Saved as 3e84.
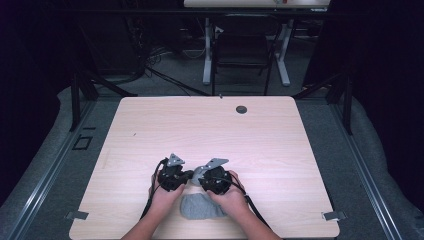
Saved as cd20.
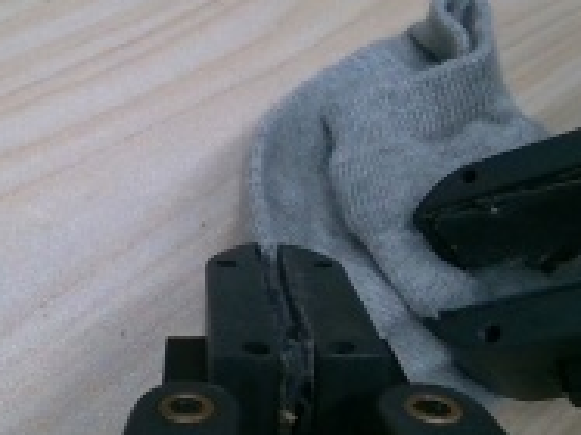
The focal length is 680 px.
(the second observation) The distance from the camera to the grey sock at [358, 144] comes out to 5.4 inches.
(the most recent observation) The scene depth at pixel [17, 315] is 4.6 inches.
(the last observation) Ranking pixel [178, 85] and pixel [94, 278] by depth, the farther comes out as pixel [178, 85].
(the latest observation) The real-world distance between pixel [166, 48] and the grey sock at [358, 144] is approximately 2.1 inches.
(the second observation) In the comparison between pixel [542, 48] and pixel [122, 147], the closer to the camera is pixel [122, 147].
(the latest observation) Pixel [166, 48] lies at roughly 6.3 inches from the camera.
